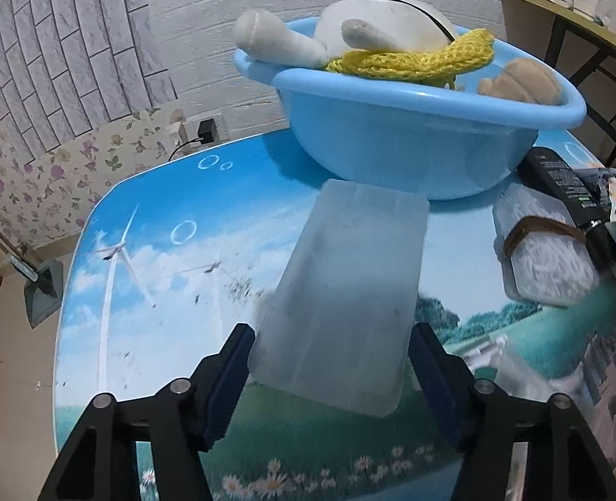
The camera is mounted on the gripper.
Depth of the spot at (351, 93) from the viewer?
Somewhere near 0.097 m.
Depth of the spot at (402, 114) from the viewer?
Somewhere near 0.110 m.
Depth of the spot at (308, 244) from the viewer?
Somewhere near 0.139 m.
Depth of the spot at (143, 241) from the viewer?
Somewhere near 0.193 m.
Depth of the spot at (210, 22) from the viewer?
Somewhere near 0.481 m.
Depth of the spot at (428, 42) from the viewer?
Somewhere near 0.088 m.
